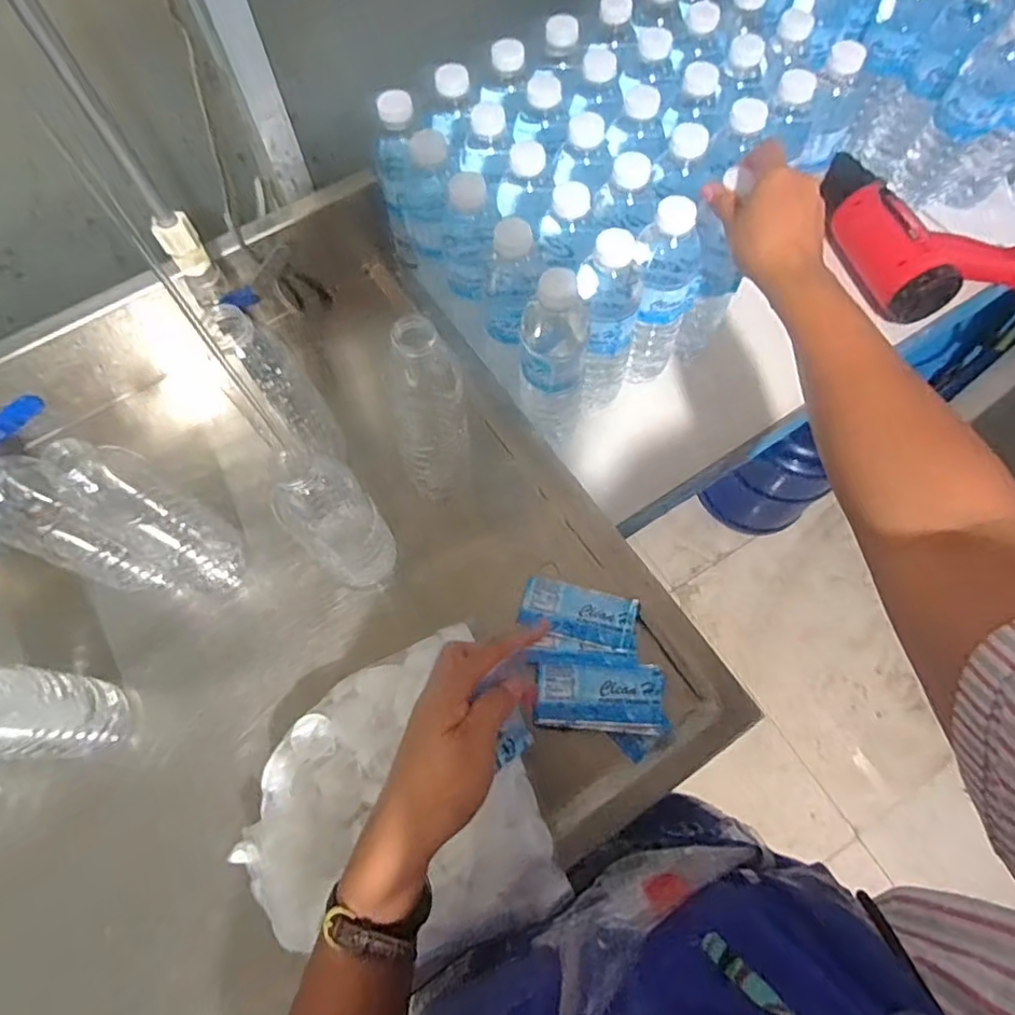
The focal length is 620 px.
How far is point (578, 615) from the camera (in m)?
0.54
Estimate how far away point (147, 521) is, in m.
0.48
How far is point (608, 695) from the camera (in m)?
0.50
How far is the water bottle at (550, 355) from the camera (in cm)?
56.9
